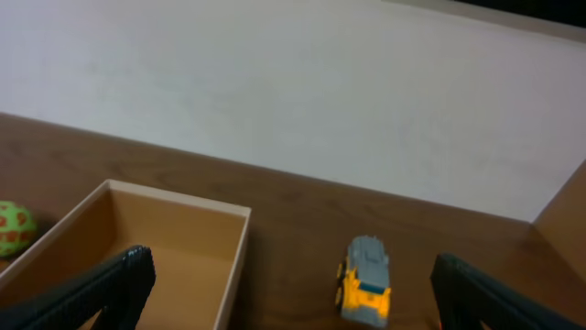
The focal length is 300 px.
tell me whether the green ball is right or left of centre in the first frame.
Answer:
Left.
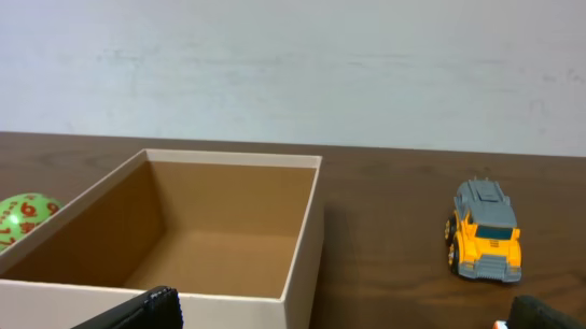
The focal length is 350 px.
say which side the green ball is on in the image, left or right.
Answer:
Left.
